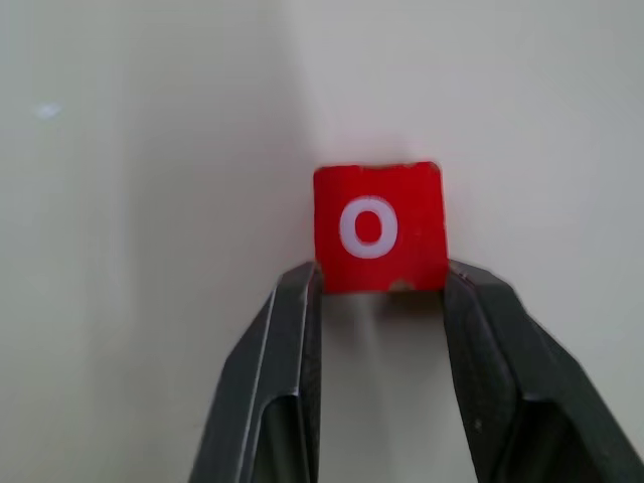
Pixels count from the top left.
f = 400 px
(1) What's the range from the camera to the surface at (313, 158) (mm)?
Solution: Depth: 116 millimetres.
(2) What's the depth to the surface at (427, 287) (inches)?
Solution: I'd estimate 3.7 inches.
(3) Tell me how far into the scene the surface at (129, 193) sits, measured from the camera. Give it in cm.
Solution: The surface at (129, 193) sits about 11.8 centimetres away.
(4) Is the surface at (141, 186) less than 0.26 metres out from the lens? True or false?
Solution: True
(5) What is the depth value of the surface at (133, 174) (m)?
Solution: The depth is 0.119 metres.
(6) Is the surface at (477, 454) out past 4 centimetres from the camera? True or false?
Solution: True
